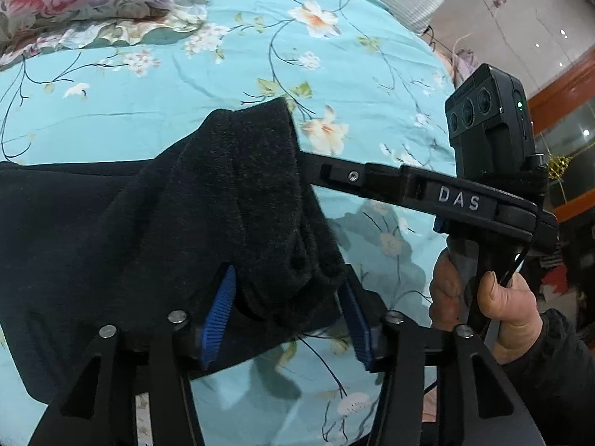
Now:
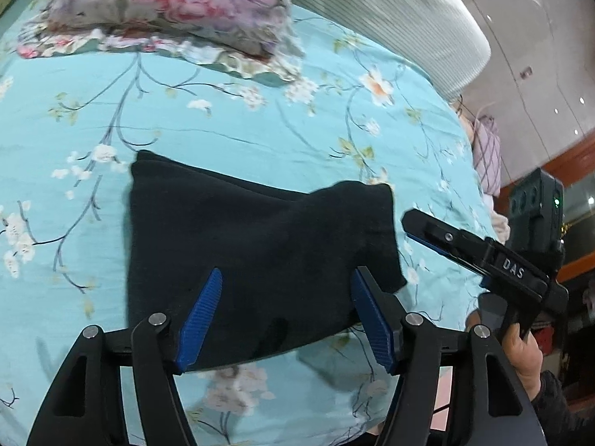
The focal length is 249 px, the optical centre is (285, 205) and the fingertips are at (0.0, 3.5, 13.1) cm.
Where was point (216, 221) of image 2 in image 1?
[43, 226]
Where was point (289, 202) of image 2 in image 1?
[129, 177]
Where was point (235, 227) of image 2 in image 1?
[61, 230]
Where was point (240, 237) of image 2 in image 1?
[66, 242]
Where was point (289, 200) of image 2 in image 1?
[130, 175]
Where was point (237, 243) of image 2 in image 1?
[63, 252]
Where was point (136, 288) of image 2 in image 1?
[2, 315]
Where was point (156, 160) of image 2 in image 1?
[1, 171]
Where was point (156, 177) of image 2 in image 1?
out of view
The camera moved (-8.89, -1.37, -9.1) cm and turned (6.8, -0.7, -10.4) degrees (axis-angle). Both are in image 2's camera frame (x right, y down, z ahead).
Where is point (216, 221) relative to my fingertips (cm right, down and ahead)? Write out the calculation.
In image 1: (43, 226)
Lens distortion: too large to triangulate
Estimated depth ≈ 18.4 cm
Right of the camera ≈ -5.3 cm
Down from the camera ≈ 1.2 cm
Offset = (right, down, depth) − fingertips = (-5.3, 1.2, 18.4) − (0.0, 3.5, 13.1) = (-5.3, -2.3, 5.3) cm
Between the fingers? no
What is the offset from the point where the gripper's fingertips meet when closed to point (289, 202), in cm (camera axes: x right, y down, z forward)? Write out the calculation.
In image 1: (129, 177)
Lens distortion: too large to triangulate
Estimated depth ≈ 21.8 cm
Right of the camera = (x − centre x) × depth ÷ focal length = (289 − 285) × 21.8 ÷ 249 = 0.4 cm
Down from the camera = (y − centre y) × depth ÷ focal length = (202 − 205) × 21.8 ÷ 249 = -0.3 cm
Offset = (right, down, depth) − fingertips = (0.4, -0.3, 21.8) − (0.0, 3.5, 13.1) = (0.4, -3.8, 8.7) cm
Between the fingers? no
